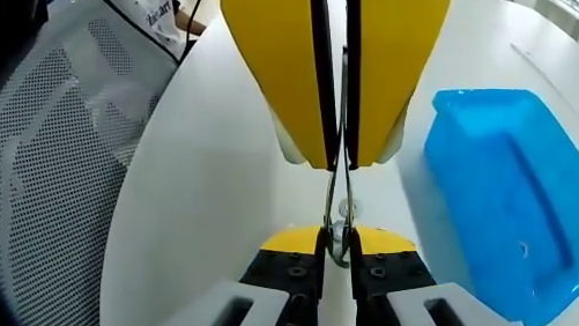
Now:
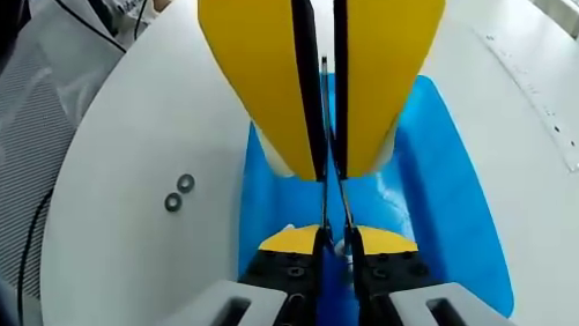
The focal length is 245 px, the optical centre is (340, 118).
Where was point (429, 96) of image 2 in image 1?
[536, 106]
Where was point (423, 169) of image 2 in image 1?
[535, 162]
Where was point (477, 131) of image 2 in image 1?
hidden
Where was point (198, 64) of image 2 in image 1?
hidden
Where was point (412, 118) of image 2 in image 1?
[519, 124]
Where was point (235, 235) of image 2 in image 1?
[425, 245]
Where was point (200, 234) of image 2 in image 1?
hidden
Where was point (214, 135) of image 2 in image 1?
hidden
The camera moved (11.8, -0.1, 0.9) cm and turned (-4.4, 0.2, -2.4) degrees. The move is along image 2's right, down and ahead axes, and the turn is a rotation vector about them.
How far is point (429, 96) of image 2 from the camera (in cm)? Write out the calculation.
Same point in image 1: (536, 106)
Lens distortion: too large to triangulate
Depth by eye ≈ 16.3 cm
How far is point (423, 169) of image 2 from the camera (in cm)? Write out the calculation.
Same point in image 1: (535, 162)
Lens distortion: too large to triangulate
Depth by eye ≈ 16.6 cm
